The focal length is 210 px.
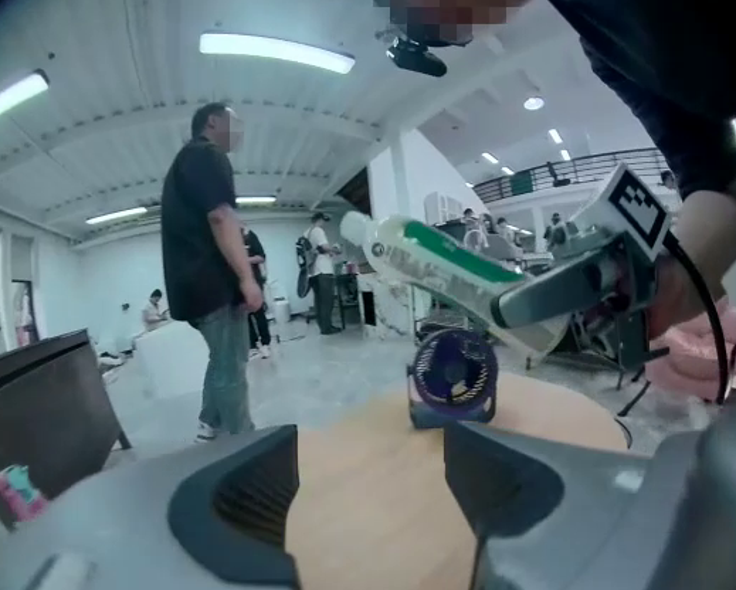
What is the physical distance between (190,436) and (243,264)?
108.9 centimetres

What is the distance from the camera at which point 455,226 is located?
2.21 m

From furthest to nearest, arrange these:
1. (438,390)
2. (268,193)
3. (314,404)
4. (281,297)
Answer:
(281,297), (268,193), (314,404), (438,390)

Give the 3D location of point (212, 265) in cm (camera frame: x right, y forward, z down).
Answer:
(-54.3, 65.8, -11.3)

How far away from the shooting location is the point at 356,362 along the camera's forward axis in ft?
6.00

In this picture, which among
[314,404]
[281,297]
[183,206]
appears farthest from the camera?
[281,297]

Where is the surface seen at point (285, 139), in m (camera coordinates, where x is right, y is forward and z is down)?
(-1.107, 2.544, -2.149)

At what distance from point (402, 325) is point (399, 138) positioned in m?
2.25

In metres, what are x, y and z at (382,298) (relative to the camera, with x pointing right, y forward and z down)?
(0.158, 2.381, 0.038)

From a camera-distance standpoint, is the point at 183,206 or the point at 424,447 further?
the point at 183,206

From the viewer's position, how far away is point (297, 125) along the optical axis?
2066 millimetres

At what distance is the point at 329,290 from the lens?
2.93m

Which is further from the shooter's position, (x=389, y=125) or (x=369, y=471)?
(x=389, y=125)

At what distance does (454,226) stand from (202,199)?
7.391 feet

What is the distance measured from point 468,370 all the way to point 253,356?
98.61 inches

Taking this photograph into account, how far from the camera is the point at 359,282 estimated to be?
2.62m

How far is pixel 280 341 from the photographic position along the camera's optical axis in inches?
111.72

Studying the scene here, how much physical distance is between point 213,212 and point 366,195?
3.81 m

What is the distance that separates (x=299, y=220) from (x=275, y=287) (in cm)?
163.3

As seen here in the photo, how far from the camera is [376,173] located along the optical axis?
3.14m

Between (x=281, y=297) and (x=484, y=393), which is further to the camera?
(x=281, y=297)

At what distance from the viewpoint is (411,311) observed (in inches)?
89.10

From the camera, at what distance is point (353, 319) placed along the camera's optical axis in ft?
11.81
